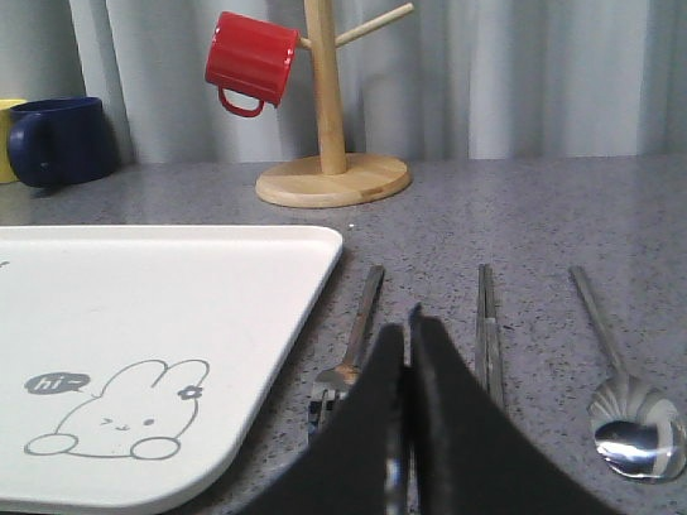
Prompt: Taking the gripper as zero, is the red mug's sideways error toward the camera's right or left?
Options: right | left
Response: left

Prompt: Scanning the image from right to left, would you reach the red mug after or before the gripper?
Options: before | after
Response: after

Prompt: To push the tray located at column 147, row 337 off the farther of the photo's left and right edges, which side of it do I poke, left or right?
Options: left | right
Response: left

